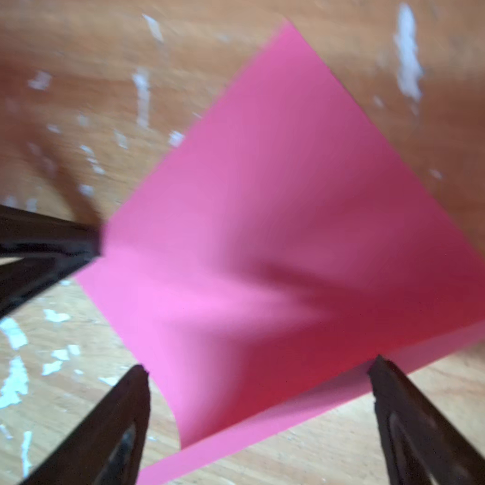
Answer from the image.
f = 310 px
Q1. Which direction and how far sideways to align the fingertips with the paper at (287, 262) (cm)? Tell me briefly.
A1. Just about 1.0 cm to the right.

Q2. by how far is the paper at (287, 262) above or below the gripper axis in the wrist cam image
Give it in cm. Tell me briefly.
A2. Shift 1.1 cm up to line up.

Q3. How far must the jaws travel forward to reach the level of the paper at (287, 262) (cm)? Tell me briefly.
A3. About 4.1 cm.

